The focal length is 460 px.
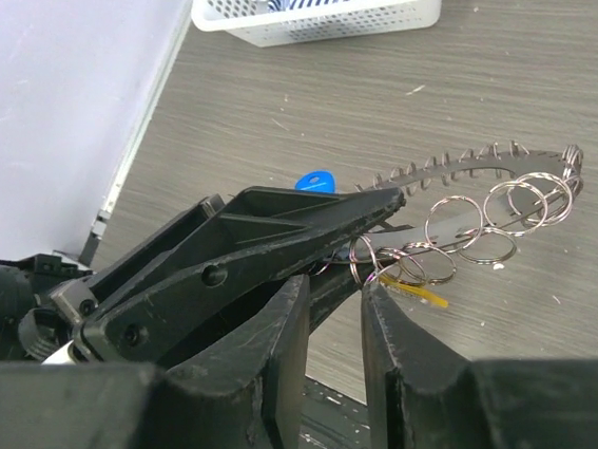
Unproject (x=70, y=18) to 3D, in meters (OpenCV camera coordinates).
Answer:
(-0.338, -0.306, 0.717)

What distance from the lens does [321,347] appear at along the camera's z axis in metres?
0.538

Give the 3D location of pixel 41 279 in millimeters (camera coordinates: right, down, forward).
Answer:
(-150, 32, 281)

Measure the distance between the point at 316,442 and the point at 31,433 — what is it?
52.9 centimetres

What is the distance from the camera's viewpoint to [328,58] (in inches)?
25.00

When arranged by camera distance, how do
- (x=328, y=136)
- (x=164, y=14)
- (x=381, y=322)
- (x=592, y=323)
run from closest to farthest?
(x=381, y=322) < (x=592, y=323) < (x=328, y=136) < (x=164, y=14)

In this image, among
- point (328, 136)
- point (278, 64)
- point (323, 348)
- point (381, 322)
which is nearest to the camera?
point (381, 322)

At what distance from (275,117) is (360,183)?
0.559 feet

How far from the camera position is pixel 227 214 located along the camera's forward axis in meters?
0.207

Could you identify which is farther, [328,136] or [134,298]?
[328,136]

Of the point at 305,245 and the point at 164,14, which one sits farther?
the point at 164,14

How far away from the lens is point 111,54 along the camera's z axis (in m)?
0.783

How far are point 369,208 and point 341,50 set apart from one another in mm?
505

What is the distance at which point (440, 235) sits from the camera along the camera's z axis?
0.170 metres

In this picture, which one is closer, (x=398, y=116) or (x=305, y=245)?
(x=305, y=245)

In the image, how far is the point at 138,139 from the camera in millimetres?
781

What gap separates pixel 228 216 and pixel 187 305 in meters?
0.053

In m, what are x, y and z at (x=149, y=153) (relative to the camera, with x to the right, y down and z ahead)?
(-0.236, -0.112, 0.755)

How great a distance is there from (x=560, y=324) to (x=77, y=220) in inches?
29.45

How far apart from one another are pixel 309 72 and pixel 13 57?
1.348 feet

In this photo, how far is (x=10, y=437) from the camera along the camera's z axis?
0.033m

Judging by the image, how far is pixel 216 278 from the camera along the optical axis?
0.569 ft

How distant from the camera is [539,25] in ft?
1.661
